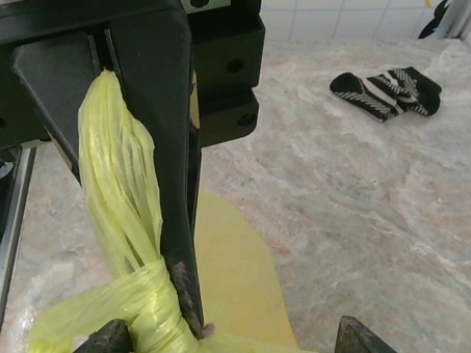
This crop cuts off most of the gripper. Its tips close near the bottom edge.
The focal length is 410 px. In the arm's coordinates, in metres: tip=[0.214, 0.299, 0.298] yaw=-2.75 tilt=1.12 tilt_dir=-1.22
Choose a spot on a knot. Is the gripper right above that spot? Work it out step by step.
Knot: at (161, 342)
Where the gripper would land: (231, 347)
Error right in the picture ≈ -0.016 m
Error up in the picture ≈ -0.002 m
Picture right, in the arm's axes = (cos(yaw), sin(yaw)) = (cos(-2.75), sin(-2.75)) = (-0.924, -0.382)
Picture up, in the arm's axes = (-sin(yaw), cos(yaw)) = (0.382, -0.924)
Move = error right × picture right + error up × picture up = -0.016 × (-0.924, -0.382) + (-0.002) × (0.382, -0.924) = (0.014, 0.008) m
New position = tip + move = (0.214, 0.299) + (0.014, 0.008) = (0.228, 0.307) m
Length of the move = √(0.014² + 0.008²) = 0.016 m
Lined up (within 0.02 m)? 0.016 < 0.02, so yes
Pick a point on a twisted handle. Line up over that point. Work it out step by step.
Twisted handle: at (121, 181)
Where the gripper would land: (231, 347)
Error right in the picture ≈ -0.026 m
Error up in the picture ≈ 0.025 m
Picture right, in the arm's axes = (cos(yaw), sin(yaw)) = (cos(-2.75), sin(-2.75)) = (-0.924, -0.382)
Picture up, in the arm's axes = (-sin(yaw), cos(yaw)) = (0.382, -0.924)
Move = error right × picture right + error up × picture up = -0.026 × (-0.924, -0.382) + 0.025 × (0.382, -0.924) = (0.034, -0.013) m
New position = tip + move = (0.214, 0.299) + (0.034, -0.013) = (0.248, 0.286) m
Length of the move = √(0.034² + (-0.013)²) = 0.036 m
Lined up before the move (within 0.02 m)? 0.036 ≥ 0.02, so no
